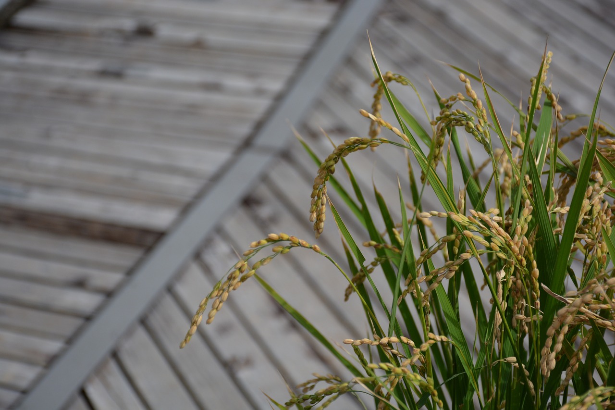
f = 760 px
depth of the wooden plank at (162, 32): 231.5 centimetres
